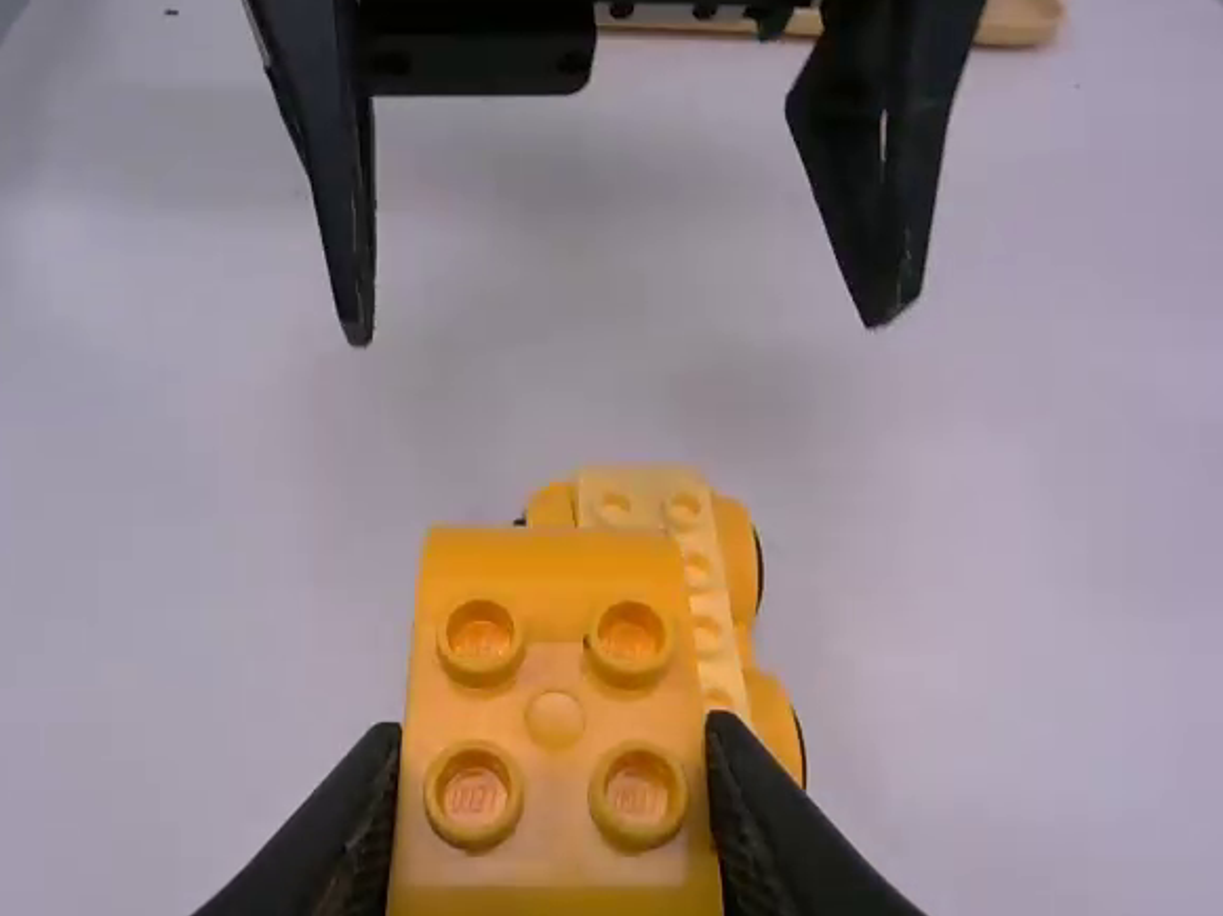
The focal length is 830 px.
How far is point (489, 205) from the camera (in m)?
0.32
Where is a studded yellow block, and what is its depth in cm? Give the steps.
Pixel: (552, 815)
Opposite edges: (405, 741), (702, 741)
Size in the image = 702 − 405 = 297 px
True size ≈ 3.1 cm
Depth = focal length × true size / size in the image = 830 × 3.1 / 297 = 8.7 cm
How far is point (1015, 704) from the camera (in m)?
0.21
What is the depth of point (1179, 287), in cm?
32.2
